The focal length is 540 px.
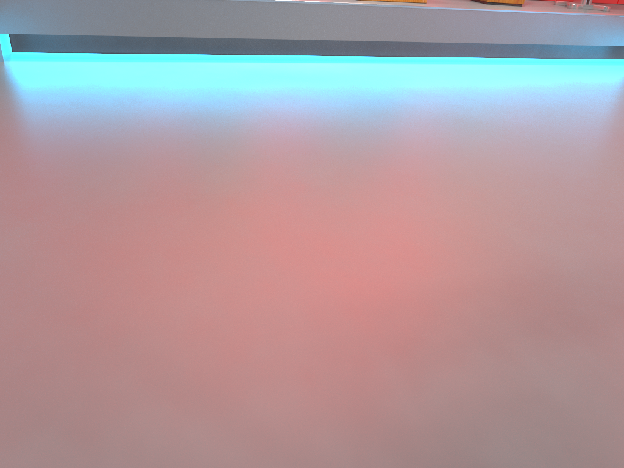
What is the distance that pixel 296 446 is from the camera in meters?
0.54

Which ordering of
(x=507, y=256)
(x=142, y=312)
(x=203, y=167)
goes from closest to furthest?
(x=142, y=312)
(x=507, y=256)
(x=203, y=167)

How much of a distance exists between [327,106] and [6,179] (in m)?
0.98

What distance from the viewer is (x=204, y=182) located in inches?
44.3

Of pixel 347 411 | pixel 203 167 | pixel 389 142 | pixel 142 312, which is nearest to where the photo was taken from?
pixel 347 411

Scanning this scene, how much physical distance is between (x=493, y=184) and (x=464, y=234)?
0.95ft

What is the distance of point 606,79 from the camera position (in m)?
2.50

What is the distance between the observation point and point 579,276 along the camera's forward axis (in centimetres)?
88

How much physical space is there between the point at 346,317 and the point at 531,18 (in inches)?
94.6

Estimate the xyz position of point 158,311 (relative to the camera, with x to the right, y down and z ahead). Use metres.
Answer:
(-0.21, 0.10, 0.73)

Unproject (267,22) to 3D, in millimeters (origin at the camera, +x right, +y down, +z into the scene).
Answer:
(-185, -875, 2234)

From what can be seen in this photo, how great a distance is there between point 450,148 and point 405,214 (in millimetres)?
465

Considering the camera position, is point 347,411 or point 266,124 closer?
point 347,411

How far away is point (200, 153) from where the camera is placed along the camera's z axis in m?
1.28

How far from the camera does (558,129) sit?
167cm

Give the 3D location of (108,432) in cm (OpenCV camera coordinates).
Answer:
(-21, 20, 54)

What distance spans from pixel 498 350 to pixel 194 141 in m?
0.92

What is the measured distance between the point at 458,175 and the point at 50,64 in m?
1.61

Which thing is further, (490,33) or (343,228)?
(490,33)

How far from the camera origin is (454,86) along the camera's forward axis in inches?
84.6

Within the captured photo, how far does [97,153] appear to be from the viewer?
1232mm

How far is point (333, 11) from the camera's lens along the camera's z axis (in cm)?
230

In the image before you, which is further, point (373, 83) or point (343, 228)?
point (373, 83)
